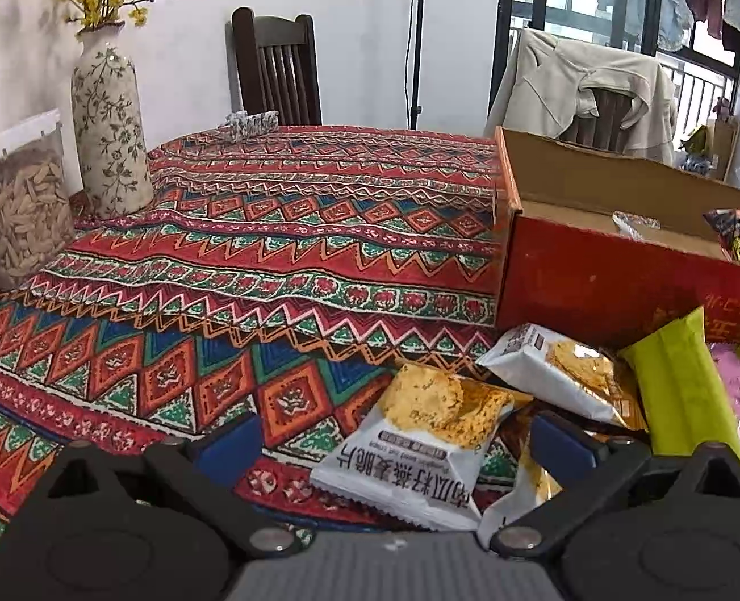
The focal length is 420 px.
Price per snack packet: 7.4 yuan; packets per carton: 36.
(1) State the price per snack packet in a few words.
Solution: 7.4 yuan
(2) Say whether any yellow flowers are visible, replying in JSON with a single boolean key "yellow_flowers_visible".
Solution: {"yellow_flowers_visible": true}
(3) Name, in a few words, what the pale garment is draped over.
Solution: The back of a chair.
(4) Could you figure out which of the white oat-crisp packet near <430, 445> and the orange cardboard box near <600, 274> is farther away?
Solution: The orange cardboard box
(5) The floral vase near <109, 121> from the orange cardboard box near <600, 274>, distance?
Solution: 40.7 centimetres
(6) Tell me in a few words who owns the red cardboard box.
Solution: Can't tell from the photo.
